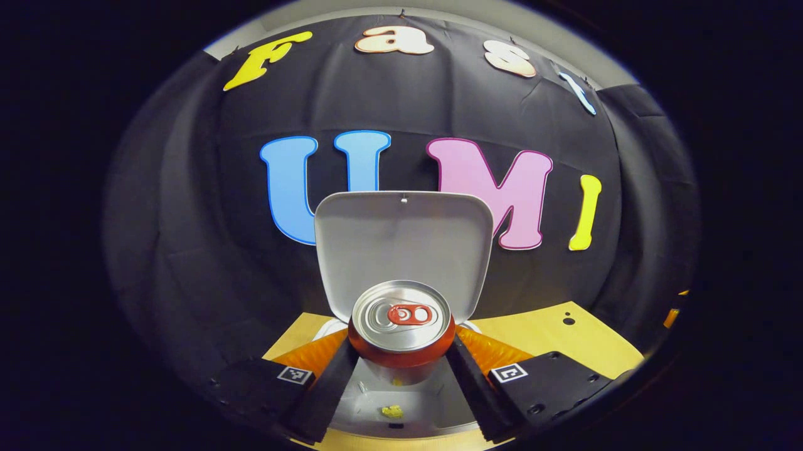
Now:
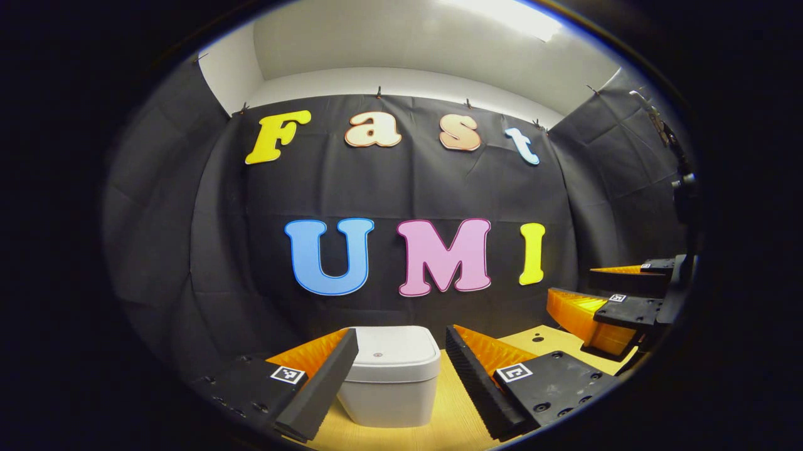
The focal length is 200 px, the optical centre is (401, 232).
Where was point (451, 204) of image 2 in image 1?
[504, 127]
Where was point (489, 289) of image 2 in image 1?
[537, 251]
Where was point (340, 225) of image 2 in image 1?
[339, 141]
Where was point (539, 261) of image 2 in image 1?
[591, 224]
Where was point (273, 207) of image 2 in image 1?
[248, 129]
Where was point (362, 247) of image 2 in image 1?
[371, 170]
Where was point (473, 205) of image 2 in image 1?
[532, 136]
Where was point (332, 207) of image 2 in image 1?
[328, 118]
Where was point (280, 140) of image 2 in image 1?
[268, 60]
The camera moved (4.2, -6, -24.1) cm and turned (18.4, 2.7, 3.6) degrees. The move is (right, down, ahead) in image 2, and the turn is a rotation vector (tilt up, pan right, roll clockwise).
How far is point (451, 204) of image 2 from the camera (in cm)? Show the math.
Same point in image 1: (504, 127)
Lens distortion: too large to triangulate
Estimated depth ~ 73.7 cm
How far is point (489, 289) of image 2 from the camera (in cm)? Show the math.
Same point in image 1: (537, 251)
Lens distortion: too large to triangulate
Estimated depth ~ 73.1 cm
